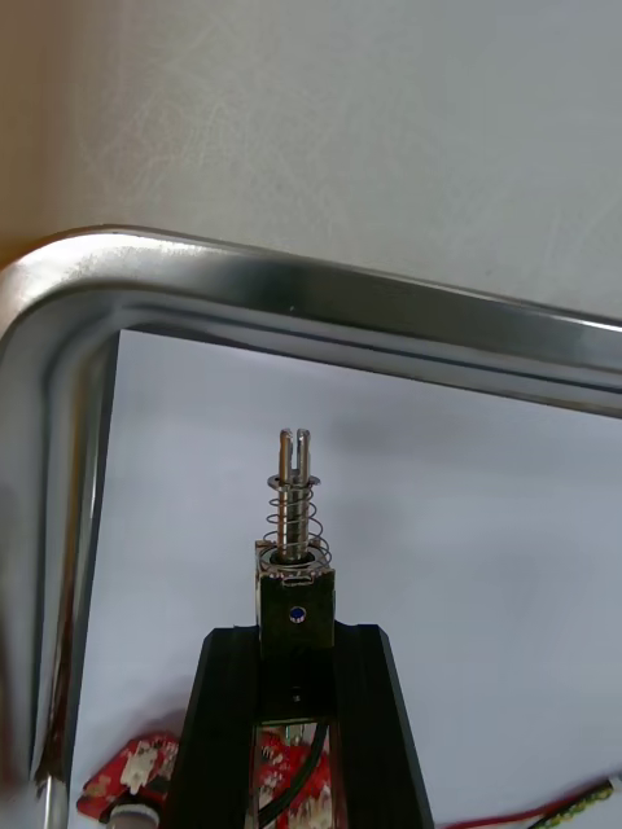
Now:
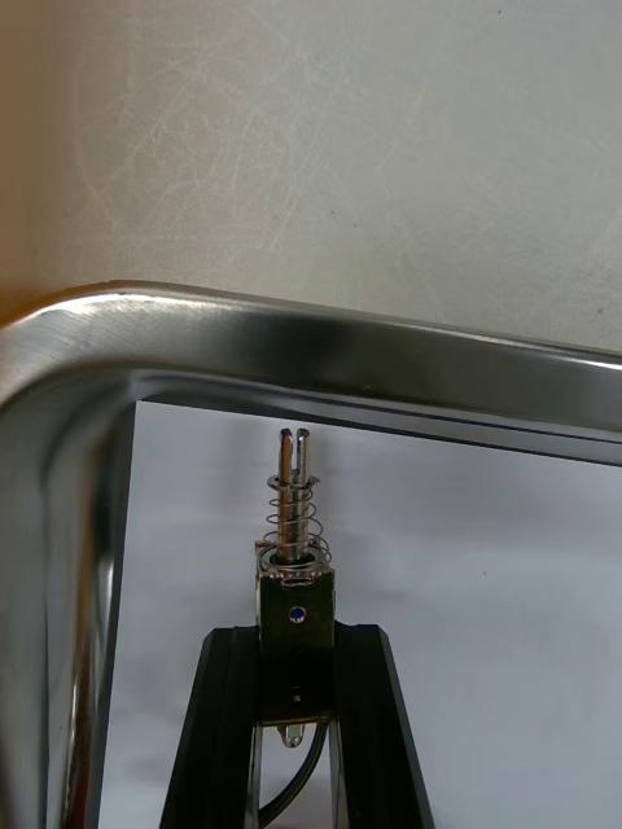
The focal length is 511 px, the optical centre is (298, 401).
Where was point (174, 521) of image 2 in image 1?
[148, 433]
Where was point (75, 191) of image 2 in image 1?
[74, 160]
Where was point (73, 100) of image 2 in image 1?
[74, 87]
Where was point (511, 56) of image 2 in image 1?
[419, 68]
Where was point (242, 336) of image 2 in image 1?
[201, 268]
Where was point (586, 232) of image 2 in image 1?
[479, 208]
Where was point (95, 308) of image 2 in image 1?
[92, 244]
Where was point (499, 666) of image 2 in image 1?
[414, 565]
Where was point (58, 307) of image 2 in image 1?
[64, 242]
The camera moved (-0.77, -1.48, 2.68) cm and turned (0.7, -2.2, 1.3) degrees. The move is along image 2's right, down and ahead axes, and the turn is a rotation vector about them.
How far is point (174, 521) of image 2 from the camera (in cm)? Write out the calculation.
Match in image 1: (148, 433)
Lens distortion: small
Corrected for the turn = (148, 433) rotated by (-0.7, 2.2, -1.3) degrees = (170, 442)
Parallax in y = 442 - 521 = -79 px
Pixels from centre = 442 - 401 = 41 px
Depth = (focal length * move down - pixels from centre * move ahead) / parallax = (511 * (-1.48) - 41 * 2.68) / (-79) = (-756.28 - 109.88) / (-79) = -866.16 / (-79) = 11.0 cm
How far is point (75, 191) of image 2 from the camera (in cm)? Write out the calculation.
Match in image 1: (74, 160)
Lens distortion: small
Corrected for the turn = (74, 160) rotated by (-0.7, 2.2, -1.3) degrees = (93, 176)
Parallax in x = 93 - 75 = 18 px
Pixels from centre = 93 - 298 = -205 px
Depth = (focal length * move right - pixels from centre * move ahead) / parallax = (511 * (-0.77) - (-205) * 2.68) / 18 = (-393.47 - (-549.4)) / 18 = 155.93 / 18 = 8.7 cm
